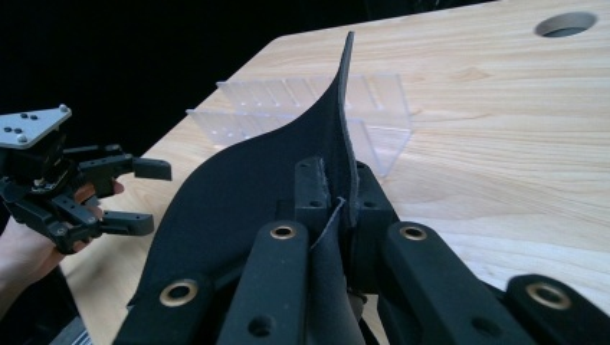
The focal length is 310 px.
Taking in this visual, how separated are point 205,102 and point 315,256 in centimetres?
62.0

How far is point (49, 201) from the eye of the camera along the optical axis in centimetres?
26.1

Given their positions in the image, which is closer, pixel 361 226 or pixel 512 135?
pixel 361 226

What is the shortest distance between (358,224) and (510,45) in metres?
0.37

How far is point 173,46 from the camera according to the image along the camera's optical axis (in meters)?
1.04

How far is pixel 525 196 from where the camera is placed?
0.715 ft

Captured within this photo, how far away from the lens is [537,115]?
26.2 cm

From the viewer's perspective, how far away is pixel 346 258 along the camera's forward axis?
0.281 feet

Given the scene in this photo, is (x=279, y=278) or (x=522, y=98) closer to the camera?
(x=279, y=278)

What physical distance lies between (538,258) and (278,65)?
0.52 meters

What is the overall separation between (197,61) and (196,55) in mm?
20

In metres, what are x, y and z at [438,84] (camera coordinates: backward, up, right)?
(-0.351, 0.099, 0.150)

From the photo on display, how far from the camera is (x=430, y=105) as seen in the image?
0.33 m

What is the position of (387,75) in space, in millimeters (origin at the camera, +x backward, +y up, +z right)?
(-277, 86, 74)

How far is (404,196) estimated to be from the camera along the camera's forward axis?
263mm

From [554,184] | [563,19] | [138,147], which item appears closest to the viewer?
[554,184]

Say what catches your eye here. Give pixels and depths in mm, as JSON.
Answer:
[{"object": "tray", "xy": [288, 98], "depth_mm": 397}]

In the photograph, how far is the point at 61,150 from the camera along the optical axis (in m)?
0.28
